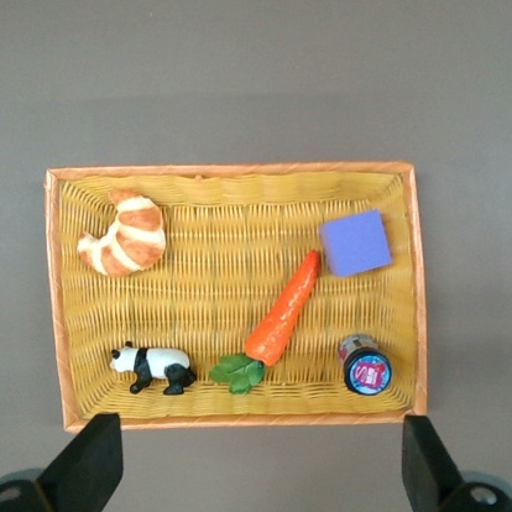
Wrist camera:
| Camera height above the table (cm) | 58 |
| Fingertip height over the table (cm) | 41 |
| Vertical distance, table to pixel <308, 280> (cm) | 4 |
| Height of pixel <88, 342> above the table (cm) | 3 |
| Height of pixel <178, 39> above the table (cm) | 0 |
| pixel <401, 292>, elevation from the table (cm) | 4 |
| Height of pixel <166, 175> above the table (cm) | 6 |
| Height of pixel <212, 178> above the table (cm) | 6 |
